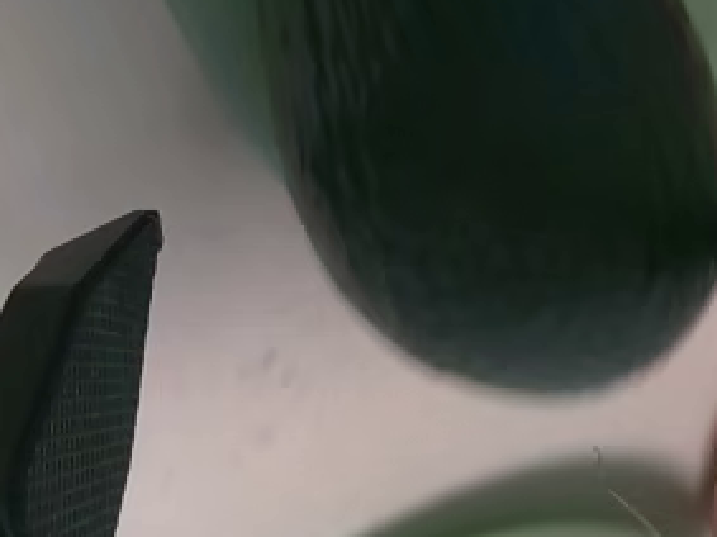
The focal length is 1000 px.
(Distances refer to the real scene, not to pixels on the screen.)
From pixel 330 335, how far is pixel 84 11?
0.257ft

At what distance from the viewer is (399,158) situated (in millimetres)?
107

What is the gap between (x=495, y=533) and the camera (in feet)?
0.804

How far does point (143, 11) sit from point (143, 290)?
0.140ft

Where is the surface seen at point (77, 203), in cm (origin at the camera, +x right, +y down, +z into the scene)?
(-4.3, -1.0, 15.3)

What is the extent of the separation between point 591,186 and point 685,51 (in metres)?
0.024

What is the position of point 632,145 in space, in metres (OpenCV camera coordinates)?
(0.030, -0.014, 0.110)

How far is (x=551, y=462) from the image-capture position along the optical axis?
0.237 meters

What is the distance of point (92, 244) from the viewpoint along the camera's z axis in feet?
0.377

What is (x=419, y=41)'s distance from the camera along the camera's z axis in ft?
0.346

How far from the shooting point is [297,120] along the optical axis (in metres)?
0.113

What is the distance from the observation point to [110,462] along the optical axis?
0.107 metres

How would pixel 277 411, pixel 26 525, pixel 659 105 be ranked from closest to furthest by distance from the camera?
pixel 26 525 < pixel 659 105 < pixel 277 411

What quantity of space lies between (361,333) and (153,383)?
4.0cm

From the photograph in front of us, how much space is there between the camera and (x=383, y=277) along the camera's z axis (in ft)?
0.372

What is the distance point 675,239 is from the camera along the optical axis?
4.49 inches

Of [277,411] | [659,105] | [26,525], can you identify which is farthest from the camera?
[277,411]

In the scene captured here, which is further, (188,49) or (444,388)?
(444,388)

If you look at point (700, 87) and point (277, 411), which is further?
point (277, 411)

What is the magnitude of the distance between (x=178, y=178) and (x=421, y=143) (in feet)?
0.202

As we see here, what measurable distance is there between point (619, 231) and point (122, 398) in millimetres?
58

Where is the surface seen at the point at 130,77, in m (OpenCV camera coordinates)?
(-0.033, -0.028, 0.144)

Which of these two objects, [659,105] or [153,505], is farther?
[153,505]
